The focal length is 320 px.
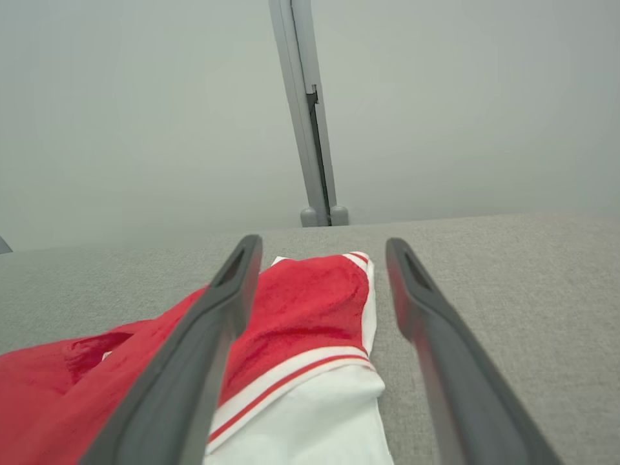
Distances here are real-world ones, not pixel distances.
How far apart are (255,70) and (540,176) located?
1.957ft

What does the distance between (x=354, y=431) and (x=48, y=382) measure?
23.9 cm

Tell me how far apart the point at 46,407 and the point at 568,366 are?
373mm

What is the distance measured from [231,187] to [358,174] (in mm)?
291

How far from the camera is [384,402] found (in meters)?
0.209

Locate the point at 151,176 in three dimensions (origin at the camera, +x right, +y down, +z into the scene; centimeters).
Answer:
(-37.0, -13.1, 75.1)

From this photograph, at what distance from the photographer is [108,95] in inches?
26.09

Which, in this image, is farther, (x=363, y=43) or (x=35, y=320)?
(x=363, y=43)

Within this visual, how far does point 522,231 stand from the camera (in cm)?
34.9

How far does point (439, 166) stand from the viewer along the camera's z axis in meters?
0.627

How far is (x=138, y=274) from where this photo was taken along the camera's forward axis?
0.400 m

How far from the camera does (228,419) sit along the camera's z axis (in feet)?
0.652

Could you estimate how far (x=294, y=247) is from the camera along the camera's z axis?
0.391 metres

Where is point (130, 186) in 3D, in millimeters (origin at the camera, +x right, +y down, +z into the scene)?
(-432, -112, 777)

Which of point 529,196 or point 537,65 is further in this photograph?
point 529,196

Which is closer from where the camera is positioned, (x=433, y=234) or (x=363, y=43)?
(x=433, y=234)

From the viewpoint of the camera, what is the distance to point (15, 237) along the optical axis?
3.109ft

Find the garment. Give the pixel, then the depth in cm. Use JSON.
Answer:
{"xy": [296, 323], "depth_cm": 21.6}
